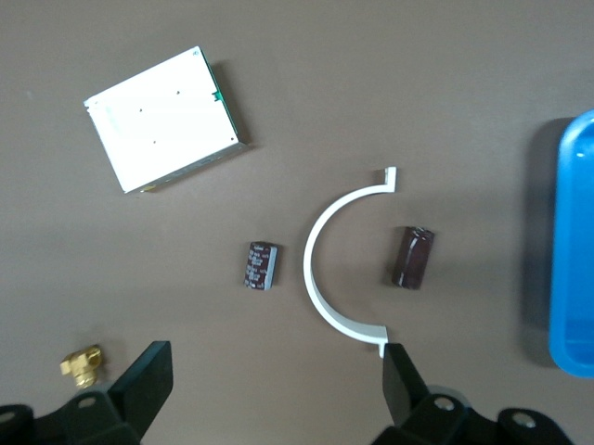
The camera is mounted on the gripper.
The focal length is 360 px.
Q1. If you scanned the image starting at its right edge, which would you reach last, the brass fitting located at (82, 364) or the electrolytic capacitor located at (260, 265)?
A1. the brass fitting

Q2. A person stands in front of the camera, facing it. Which of their hands, right or left, is farther from the brass fitting located at (82, 364)?
A2. left

